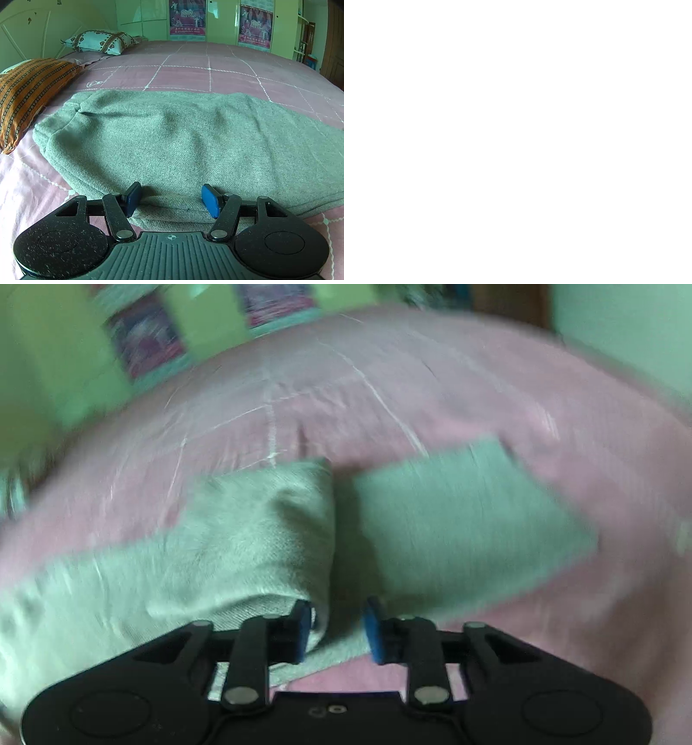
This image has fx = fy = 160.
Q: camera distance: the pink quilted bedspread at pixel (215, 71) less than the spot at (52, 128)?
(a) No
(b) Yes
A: a
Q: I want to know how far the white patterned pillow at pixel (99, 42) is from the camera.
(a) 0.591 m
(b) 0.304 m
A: a
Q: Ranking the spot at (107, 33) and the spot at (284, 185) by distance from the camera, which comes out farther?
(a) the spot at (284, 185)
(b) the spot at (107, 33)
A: b
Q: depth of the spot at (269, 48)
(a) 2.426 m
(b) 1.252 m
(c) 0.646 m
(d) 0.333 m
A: b
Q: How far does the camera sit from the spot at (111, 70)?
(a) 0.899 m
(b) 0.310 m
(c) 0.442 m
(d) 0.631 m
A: c
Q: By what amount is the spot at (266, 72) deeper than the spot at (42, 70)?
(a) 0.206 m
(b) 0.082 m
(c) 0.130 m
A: c
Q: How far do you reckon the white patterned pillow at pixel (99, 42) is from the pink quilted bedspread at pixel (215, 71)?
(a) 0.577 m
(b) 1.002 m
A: a
